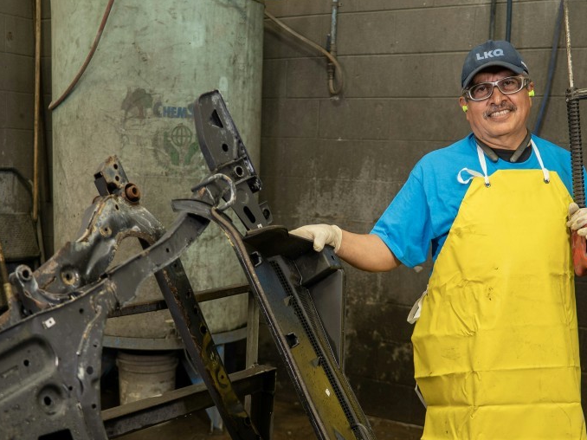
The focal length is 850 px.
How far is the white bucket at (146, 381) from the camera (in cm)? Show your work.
Endpoints: (115, 364), (178, 364)
Physical span ≈ 31.9 cm
Span in pixels = 178 - 115 = 63 px
Distance = focal length · physical span / span in pixels = 850 · 31.9 / 63 = 430.4 cm
